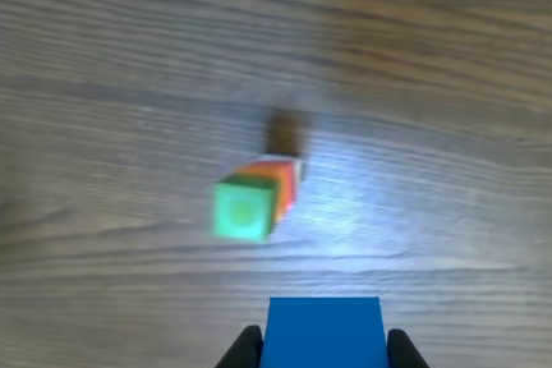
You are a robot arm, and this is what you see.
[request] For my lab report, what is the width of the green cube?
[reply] approx. 2.8 centimetres
